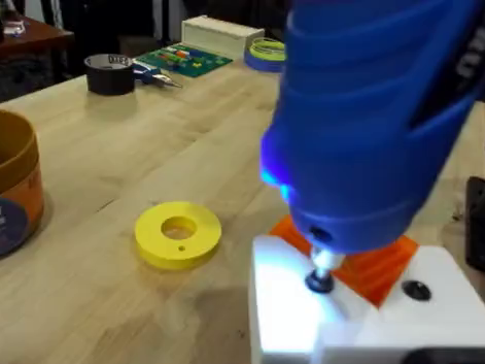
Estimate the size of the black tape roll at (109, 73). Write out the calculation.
Real size ≈ 8.1 cm
Opposite edges: (86, 77), (132, 72)
Size in the image = √((132 − 86)² + (77 − 72)²) = 46 px
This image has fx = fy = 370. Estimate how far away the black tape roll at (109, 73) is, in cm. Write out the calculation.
Depth = focal length × real size / size in the image = 370 × 8.1 / 46 = 65.2 cm
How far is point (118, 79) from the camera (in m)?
0.667
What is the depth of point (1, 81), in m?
2.899
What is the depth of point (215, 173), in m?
0.506
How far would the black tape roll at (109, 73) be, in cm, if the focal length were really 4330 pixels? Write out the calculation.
Depth = focal length × real size / size in the image = 4330 × 8.1 / 46 = 762.5 cm
